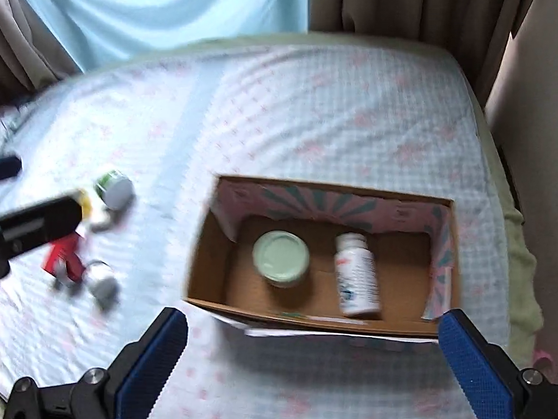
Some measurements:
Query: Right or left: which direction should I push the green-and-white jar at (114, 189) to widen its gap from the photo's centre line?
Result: left
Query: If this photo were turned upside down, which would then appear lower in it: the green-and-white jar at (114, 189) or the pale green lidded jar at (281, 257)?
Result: the green-and-white jar
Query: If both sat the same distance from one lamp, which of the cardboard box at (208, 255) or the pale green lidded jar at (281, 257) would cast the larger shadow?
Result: the cardboard box
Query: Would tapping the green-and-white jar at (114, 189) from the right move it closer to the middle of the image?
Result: no
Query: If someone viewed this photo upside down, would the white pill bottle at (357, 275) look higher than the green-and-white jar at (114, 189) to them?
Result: yes
